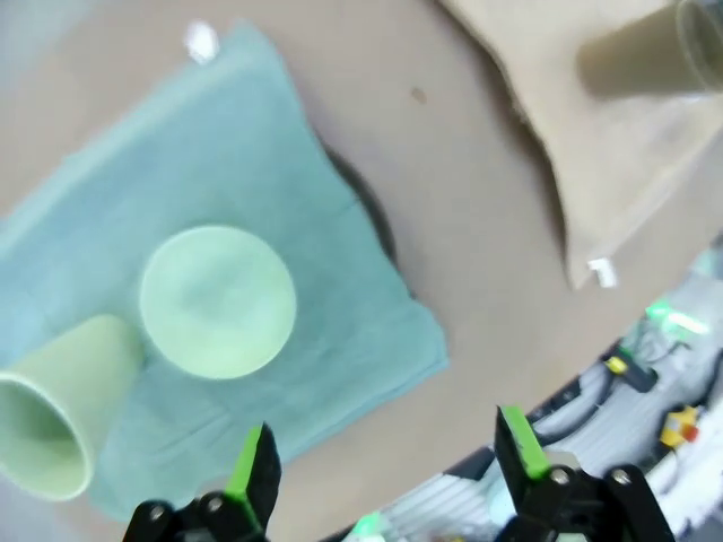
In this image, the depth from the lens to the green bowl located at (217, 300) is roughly 0.287 m.
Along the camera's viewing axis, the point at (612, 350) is 0.576 m out.
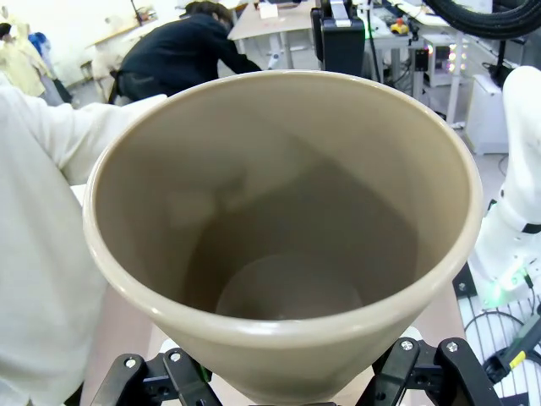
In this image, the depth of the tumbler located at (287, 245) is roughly 0.129 m.
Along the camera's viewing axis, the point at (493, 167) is 1.692 m out.
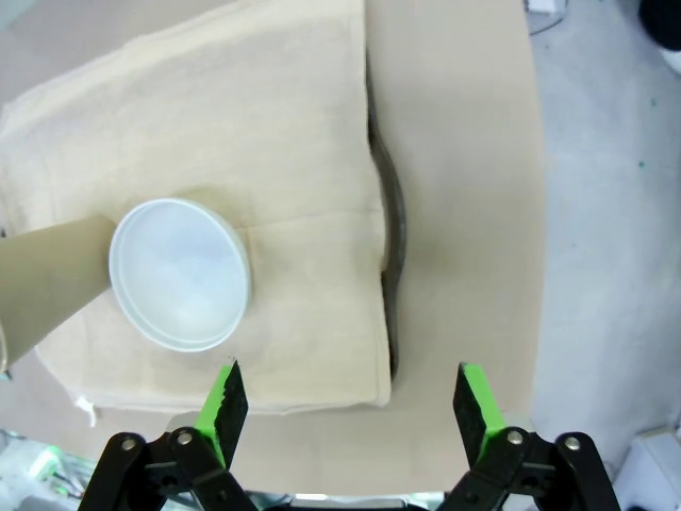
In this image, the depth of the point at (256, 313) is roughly 0.310 m.
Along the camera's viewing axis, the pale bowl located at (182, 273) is 0.297 m out.
